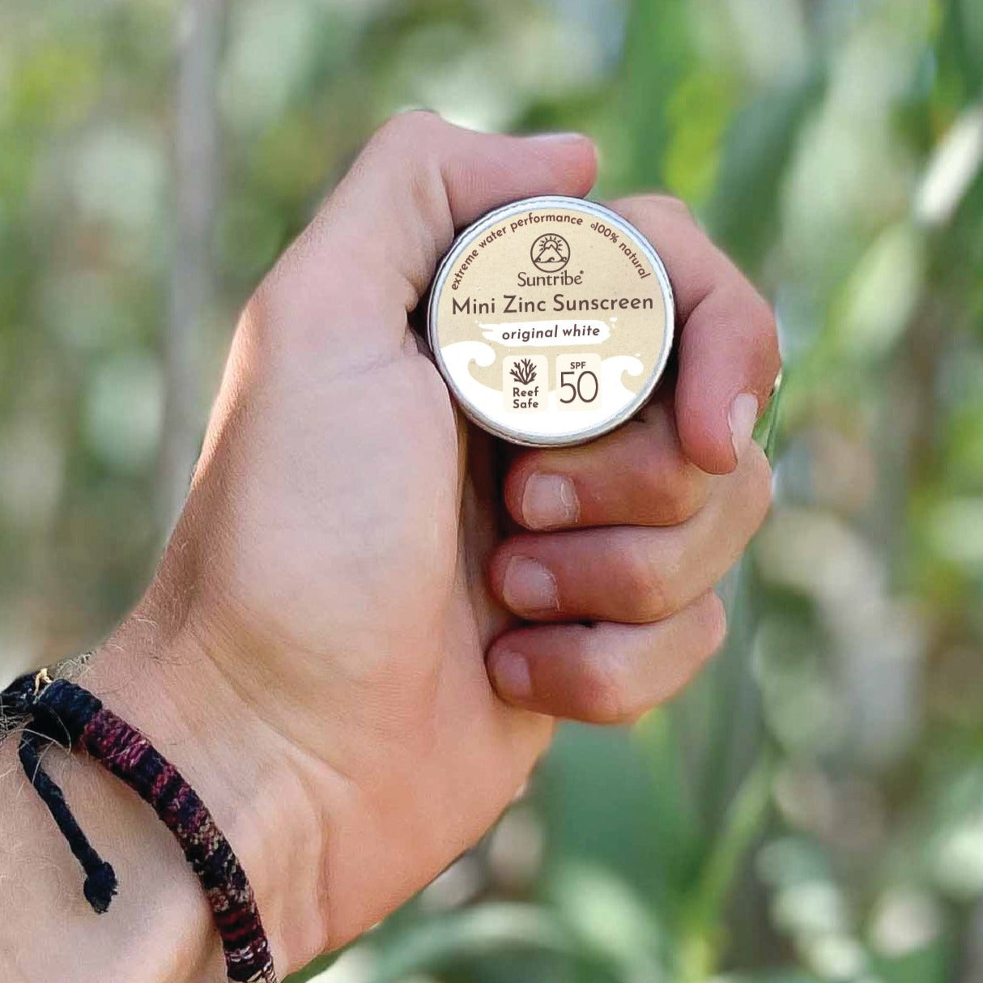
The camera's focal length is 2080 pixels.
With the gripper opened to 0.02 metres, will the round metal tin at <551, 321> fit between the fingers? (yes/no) No.
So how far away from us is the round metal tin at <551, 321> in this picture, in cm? That's 36.8 centimetres.
